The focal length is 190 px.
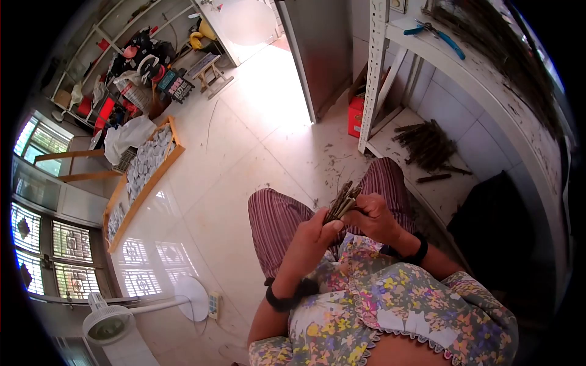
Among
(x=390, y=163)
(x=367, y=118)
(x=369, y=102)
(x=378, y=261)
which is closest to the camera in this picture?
(x=378, y=261)

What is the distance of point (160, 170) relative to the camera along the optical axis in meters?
1.394

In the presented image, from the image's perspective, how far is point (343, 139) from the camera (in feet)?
3.760

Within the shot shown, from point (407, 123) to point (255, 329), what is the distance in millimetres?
1169

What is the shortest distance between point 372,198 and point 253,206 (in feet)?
1.371

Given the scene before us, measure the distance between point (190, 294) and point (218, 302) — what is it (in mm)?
251

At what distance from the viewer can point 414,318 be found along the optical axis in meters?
0.153

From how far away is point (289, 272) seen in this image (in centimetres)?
26.5

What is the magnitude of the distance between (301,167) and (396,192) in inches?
28.34

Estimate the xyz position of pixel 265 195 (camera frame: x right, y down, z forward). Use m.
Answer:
(-0.106, 0.005, 0.617)

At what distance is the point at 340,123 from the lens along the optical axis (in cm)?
119.0

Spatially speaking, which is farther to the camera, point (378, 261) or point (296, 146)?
point (296, 146)

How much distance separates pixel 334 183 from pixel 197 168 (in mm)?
1050

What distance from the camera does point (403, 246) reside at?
0.276 m

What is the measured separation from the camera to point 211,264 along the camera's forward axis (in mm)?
1079

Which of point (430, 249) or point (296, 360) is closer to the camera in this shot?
point (296, 360)

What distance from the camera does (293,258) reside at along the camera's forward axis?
0.266m

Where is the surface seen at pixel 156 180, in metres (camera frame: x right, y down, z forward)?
(-1.362, -0.126, 1.436)

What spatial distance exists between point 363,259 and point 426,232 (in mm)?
921

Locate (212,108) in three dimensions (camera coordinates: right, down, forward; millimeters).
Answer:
(-785, -795, 1487)

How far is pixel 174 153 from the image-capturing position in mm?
1404

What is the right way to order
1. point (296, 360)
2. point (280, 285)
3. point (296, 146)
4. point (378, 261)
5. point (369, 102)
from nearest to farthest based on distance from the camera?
point (296, 360) → point (280, 285) → point (378, 261) → point (369, 102) → point (296, 146)

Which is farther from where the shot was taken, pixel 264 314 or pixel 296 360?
pixel 264 314
